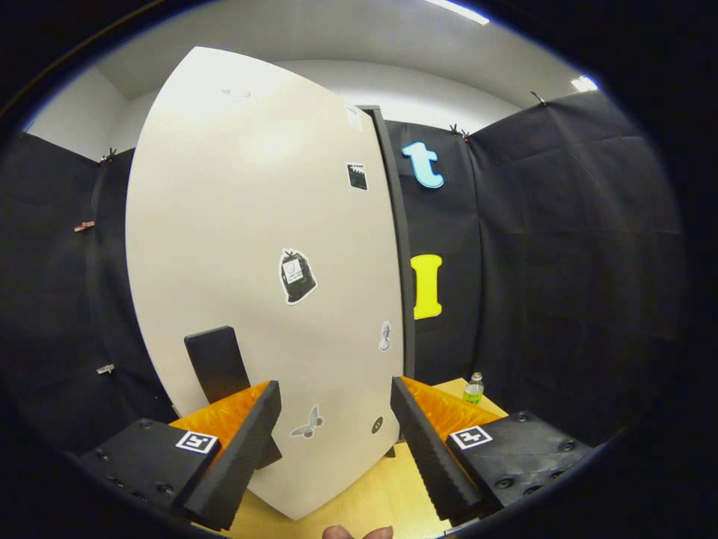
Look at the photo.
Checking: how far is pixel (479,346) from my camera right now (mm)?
The z-distance from the camera to pixel (479,346) is 1137 millimeters.
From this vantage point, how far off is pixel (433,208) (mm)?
The z-distance from the camera to pixel (433,208) is 1018 millimeters.
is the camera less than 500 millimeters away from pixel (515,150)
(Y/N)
N
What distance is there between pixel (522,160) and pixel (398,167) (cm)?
The distance of pixel (522,160) from pixel (398,167) is about 56.1 centimeters.
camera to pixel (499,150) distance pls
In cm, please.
The camera is separated from pixel (499,150) by 87.1 centimeters.
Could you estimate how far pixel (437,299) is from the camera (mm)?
The camera is separated from pixel (437,299) by 1062 millimeters.
